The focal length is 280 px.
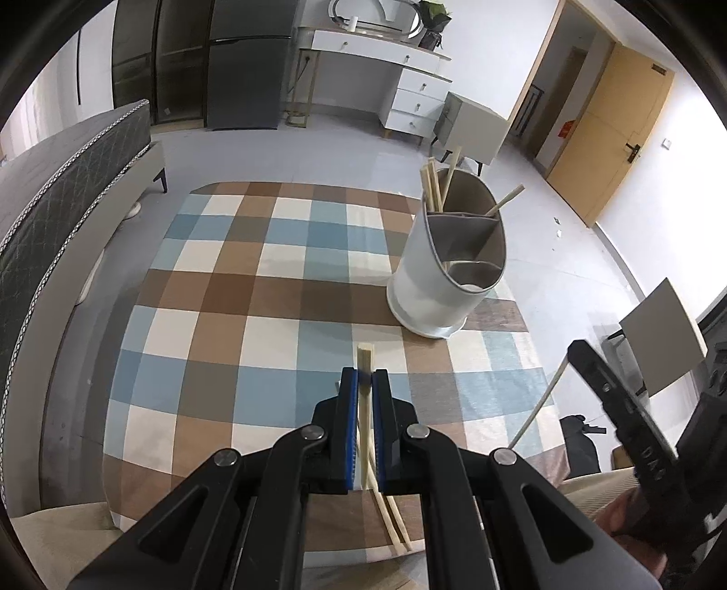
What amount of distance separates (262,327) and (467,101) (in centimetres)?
180.3

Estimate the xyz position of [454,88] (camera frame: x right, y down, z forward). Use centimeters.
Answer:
(71.5, -172.2, 158.4)

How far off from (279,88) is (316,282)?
5.207 ft

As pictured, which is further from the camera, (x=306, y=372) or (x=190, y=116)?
(x=190, y=116)

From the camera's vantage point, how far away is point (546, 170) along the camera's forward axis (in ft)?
7.649

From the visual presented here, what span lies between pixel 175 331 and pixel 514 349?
45.4cm

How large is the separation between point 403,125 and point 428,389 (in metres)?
1.815

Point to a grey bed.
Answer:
(55, 195)

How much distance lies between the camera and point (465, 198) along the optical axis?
0.285 meters

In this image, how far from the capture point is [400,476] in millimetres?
63

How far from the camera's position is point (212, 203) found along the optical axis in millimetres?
409

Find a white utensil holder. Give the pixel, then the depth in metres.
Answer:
[443, 272], 0.254 metres

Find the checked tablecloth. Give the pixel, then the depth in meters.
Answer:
(255, 291), 0.330 meters

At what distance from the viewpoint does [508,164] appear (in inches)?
84.94

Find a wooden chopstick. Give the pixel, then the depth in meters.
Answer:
(365, 359), 0.125 meters

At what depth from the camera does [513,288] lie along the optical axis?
3.348ft

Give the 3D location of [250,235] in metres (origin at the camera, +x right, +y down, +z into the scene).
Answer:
(-0.166, -0.110, 0.383)

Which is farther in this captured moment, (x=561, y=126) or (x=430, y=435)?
(x=561, y=126)

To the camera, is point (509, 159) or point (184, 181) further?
point (509, 159)

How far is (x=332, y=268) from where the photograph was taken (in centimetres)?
37.9

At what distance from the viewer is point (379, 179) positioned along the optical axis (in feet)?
4.193
